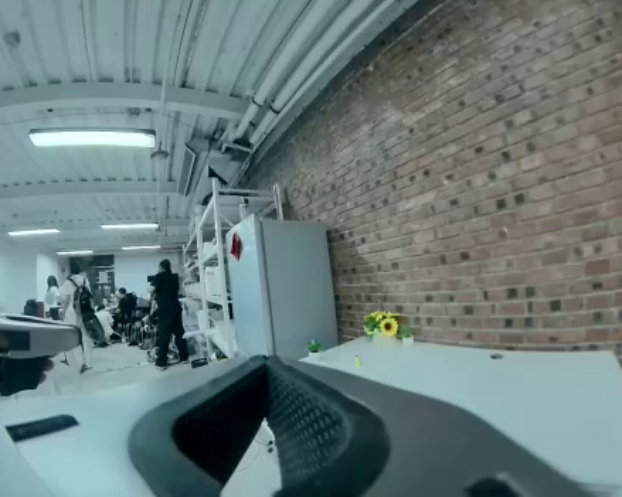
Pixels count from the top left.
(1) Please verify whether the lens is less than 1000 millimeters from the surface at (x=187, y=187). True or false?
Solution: false
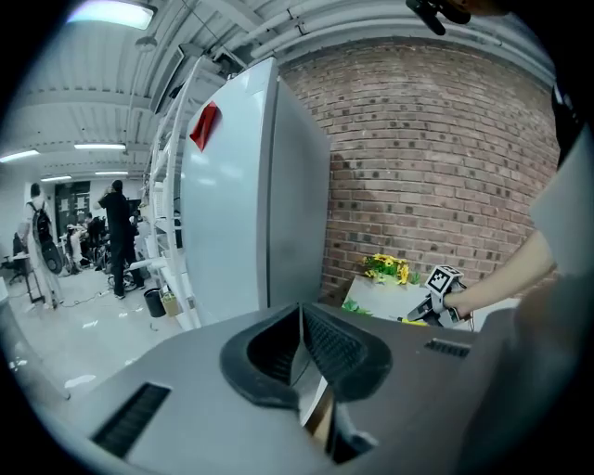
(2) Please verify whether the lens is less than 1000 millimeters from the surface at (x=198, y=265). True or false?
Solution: true
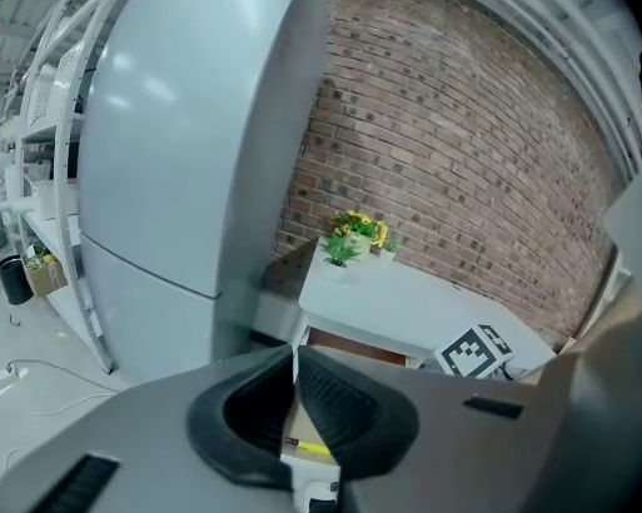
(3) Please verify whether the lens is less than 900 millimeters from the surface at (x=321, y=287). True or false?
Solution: true
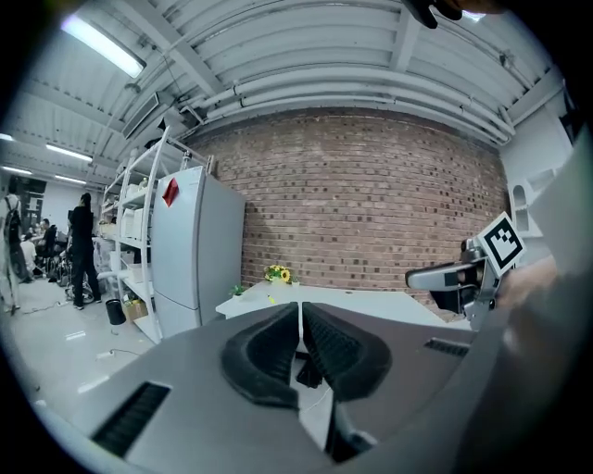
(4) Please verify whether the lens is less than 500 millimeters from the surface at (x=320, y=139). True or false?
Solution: false
